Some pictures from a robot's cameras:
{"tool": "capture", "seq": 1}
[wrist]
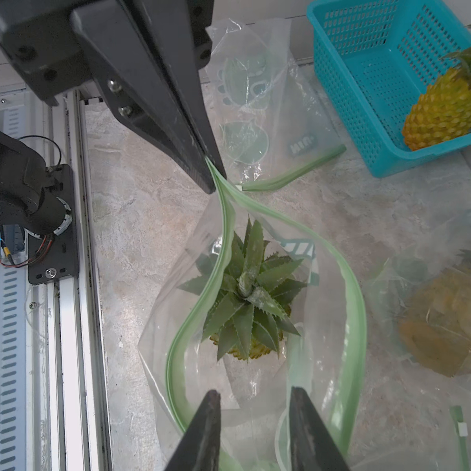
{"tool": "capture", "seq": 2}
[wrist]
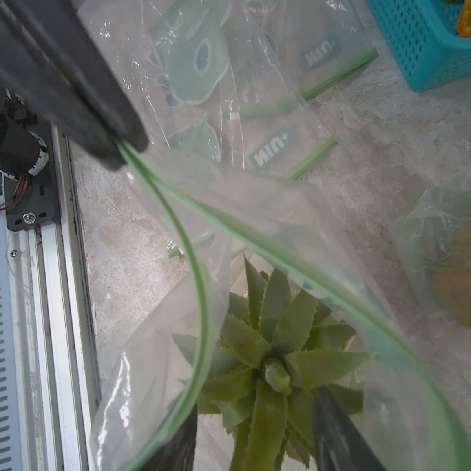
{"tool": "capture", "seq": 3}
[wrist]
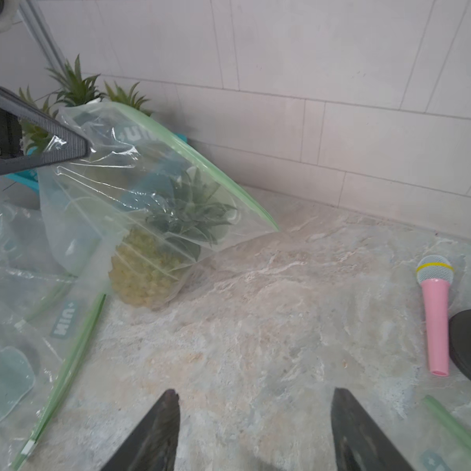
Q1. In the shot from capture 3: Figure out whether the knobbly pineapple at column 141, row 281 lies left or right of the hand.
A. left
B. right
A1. A

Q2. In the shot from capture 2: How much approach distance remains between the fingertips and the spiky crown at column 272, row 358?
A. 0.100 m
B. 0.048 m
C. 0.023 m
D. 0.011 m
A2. C

